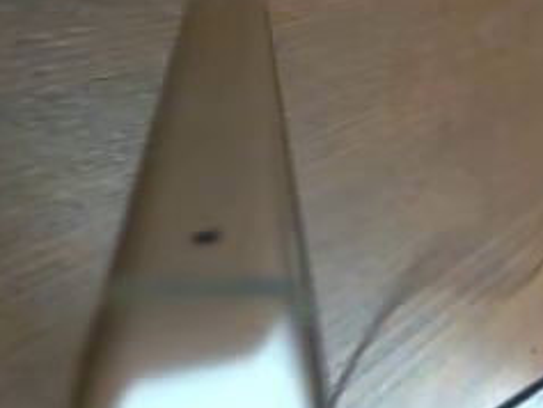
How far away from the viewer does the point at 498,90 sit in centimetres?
29.3

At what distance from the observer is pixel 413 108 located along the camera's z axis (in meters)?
0.239

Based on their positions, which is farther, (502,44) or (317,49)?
(502,44)

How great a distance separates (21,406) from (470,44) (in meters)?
0.194

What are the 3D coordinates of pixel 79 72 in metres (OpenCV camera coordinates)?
(-0.034, -0.023, 0.132)

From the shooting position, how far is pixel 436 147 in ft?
0.849

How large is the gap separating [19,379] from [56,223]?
3.0cm

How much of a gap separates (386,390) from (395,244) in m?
0.060

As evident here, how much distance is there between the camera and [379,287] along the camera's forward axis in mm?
247

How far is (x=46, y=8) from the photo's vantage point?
0.125 m

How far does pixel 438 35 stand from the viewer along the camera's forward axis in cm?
24.1

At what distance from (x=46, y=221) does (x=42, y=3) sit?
0.121ft

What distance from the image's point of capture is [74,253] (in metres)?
0.139

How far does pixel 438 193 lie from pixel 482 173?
3.7 centimetres

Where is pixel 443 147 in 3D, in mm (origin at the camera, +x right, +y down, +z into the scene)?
(59, -19, 264)

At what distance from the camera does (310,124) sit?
0.637ft

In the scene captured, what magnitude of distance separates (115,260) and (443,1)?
0.485ft

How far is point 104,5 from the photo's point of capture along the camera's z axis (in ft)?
0.440

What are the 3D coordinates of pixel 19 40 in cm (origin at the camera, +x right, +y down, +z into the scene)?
(-4.1, -2.6, 12.2)
